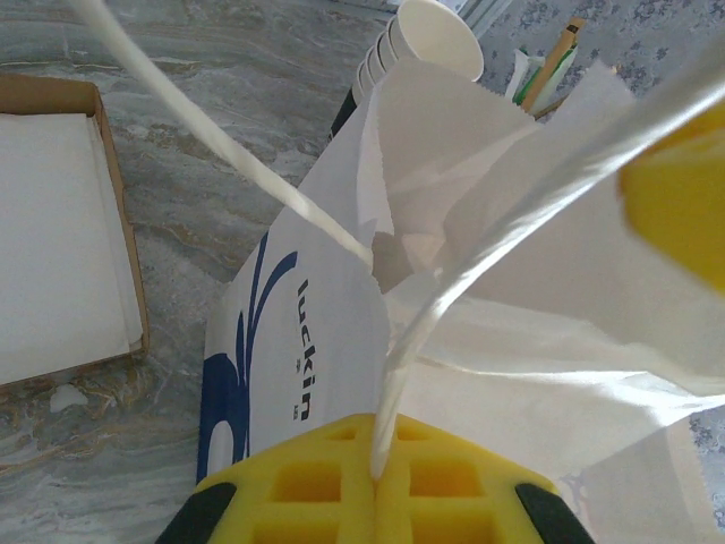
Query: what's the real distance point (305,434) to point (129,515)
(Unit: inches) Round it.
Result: 12 inches
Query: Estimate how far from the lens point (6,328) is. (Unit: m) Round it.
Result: 0.28 meters
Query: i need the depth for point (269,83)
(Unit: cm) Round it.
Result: 50 centimeters
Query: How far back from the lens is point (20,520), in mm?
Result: 273 millimeters
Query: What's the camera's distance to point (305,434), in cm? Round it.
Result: 8 centimeters
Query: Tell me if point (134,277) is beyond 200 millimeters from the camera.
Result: yes
